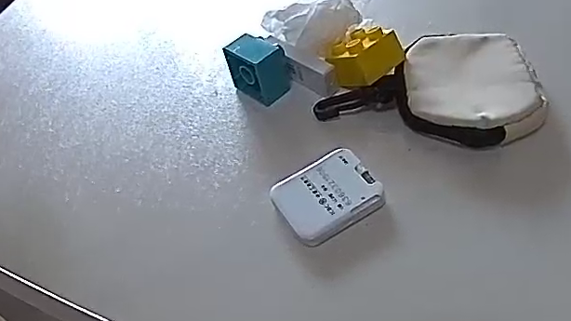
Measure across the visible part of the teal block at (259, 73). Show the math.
Real size ≈ 4.3 cm
Opposite edges: (246, 35), (270, 103)
Apparent size = √((270 − 246)² + (103 − 35)²) = 72 px
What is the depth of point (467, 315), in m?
0.235
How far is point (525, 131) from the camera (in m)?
0.286
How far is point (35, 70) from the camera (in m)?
0.402
